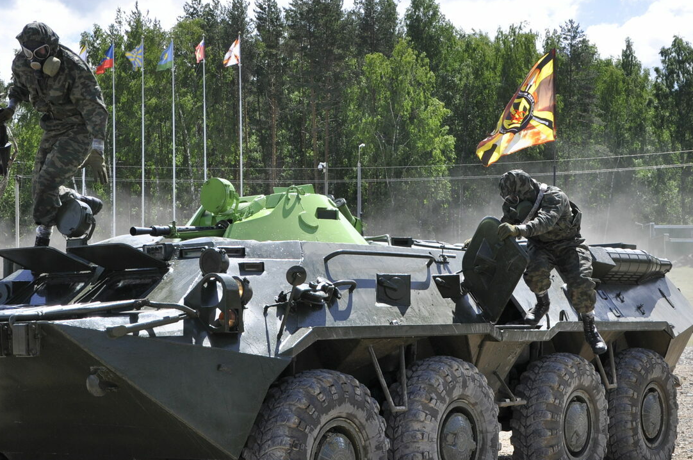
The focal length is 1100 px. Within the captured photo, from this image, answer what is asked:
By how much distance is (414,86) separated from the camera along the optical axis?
44837mm

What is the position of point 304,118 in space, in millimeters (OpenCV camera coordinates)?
(-1877, -4992, 49312)

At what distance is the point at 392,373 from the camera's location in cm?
732

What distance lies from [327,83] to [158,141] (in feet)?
24.8

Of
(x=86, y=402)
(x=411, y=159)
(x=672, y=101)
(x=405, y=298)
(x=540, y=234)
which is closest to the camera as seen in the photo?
(x=86, y=402)

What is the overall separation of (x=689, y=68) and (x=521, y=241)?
47217mm

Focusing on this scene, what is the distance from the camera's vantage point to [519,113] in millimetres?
17610

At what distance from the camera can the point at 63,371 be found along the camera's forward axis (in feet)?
18.4

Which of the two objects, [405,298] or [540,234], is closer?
[405,298]

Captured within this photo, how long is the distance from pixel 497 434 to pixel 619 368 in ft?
8.71

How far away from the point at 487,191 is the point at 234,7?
1383 centimetres

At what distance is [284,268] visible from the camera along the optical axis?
639cm

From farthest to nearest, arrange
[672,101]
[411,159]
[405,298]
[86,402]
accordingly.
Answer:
[672,101]
[411,159]
[405,298]
[86,402]

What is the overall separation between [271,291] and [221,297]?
0.51 metres

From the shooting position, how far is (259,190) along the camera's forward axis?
50.0 m

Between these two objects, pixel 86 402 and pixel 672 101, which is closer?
pixel 86 402

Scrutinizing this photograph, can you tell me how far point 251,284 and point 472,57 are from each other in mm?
48288

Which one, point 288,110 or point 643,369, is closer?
point 643,369

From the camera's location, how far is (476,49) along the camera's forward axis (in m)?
53.3

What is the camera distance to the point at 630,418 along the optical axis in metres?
9.44

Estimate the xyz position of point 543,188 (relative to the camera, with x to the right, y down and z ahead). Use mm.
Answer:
(1522, -324, 8556)

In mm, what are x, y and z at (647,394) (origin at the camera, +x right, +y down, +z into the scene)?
(2708, 1486, 9953)

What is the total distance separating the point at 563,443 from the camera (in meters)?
8.37
